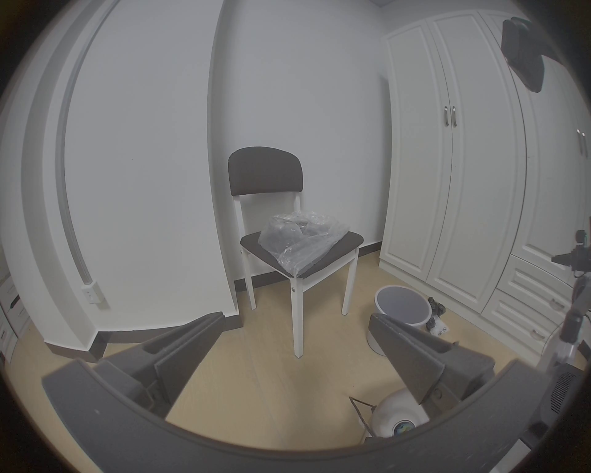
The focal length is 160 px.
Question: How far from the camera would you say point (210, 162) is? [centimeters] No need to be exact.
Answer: Around 54 cm.

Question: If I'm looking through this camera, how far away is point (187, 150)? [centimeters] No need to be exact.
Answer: Maybe 41 cm.

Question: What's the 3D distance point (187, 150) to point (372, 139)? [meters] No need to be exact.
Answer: I'd say 1.22 m.

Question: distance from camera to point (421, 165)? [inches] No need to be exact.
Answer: 28 in, roughly.

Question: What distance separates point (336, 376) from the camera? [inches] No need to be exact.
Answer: 18 in from the camera.

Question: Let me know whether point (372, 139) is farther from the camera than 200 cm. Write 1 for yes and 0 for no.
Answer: 0

